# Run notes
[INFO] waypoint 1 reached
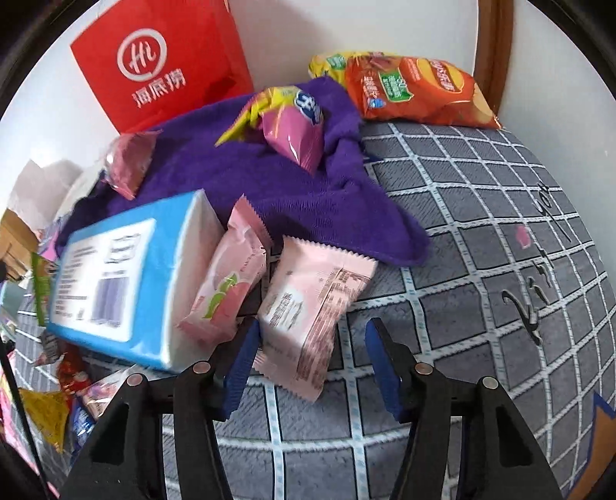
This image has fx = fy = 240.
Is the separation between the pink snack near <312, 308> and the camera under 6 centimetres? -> No.
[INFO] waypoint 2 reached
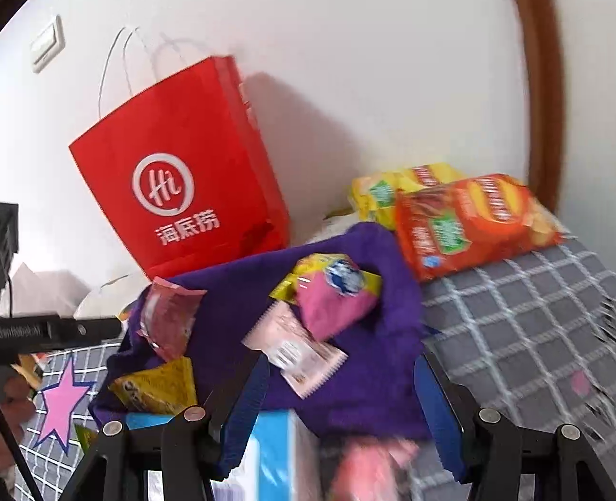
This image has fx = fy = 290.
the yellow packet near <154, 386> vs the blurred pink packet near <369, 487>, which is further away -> The yellow packet.
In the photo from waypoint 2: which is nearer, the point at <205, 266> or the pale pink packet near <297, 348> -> The pale pink packet near <297, 348>.
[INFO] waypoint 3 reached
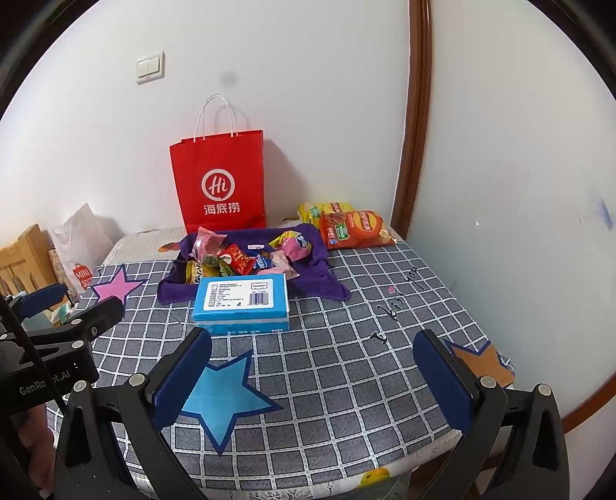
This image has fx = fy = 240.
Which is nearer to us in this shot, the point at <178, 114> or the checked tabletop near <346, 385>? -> The checked tabletop near <346, 385>.
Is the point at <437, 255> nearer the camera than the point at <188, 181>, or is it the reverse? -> The point at <188, 181>.
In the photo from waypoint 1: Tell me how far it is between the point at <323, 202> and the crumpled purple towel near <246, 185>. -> 9.3 centimetres.
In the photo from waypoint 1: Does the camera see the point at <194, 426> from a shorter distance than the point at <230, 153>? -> Yes.
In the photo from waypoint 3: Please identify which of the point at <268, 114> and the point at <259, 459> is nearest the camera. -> The point at <259, 459>.
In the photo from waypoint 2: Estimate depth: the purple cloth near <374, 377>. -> 21.9 centimetres.
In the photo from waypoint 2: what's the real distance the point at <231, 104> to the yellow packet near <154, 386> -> 29.5 centimetres.
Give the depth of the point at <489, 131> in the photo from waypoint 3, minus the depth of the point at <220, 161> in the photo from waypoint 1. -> 17.1 centimetres.
